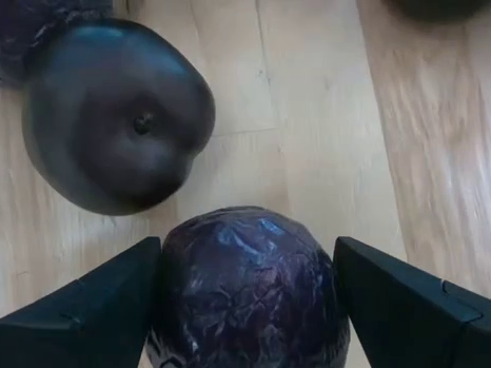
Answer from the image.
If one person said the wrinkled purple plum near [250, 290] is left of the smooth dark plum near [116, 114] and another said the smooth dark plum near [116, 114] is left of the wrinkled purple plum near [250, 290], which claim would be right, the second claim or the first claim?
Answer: The second claim.
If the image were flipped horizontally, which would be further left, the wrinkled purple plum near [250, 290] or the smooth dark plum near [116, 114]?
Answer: The wrinkled purple plum.
